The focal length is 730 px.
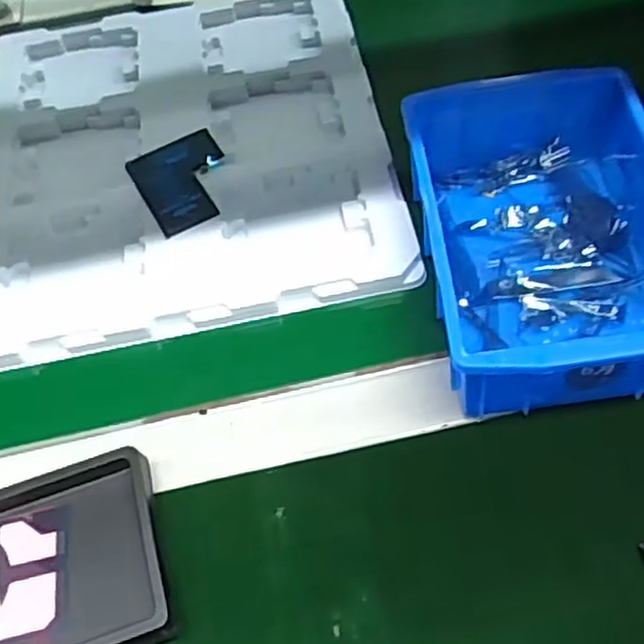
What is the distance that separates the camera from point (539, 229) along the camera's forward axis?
1.411 ft

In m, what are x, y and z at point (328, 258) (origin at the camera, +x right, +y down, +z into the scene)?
(0.004, -0.038, 0.446)

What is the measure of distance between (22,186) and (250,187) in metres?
0.163

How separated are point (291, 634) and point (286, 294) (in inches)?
7.44

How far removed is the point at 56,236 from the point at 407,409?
0.262m

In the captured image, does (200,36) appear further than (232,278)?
Yes

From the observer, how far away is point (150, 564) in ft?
1.074

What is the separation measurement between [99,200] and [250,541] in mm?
263

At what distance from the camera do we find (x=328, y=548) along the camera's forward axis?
1.134ft

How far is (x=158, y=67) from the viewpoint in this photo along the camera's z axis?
1.898 feet

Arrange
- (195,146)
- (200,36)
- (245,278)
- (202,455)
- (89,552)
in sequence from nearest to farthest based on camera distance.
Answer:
(89,552)
(202,455)
(245,278)
(195,146)
(200,36)

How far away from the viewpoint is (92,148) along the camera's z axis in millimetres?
537

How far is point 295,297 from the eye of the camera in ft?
1.419

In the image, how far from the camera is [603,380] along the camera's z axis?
1.152 feet

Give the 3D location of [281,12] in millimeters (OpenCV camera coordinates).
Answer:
(-32, -248, 603)

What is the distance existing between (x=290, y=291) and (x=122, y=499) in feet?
0.494

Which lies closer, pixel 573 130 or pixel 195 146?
pixel 573 130

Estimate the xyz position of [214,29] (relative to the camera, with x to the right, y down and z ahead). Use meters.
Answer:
(-0.085, -0.234, 0.605)

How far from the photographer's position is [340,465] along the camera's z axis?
1.206ft

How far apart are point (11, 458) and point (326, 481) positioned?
0.562 feet

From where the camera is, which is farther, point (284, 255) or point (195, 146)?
point (195, 146)

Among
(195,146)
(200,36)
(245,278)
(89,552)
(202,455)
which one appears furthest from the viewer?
(200,36)

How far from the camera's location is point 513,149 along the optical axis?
0.471 meters
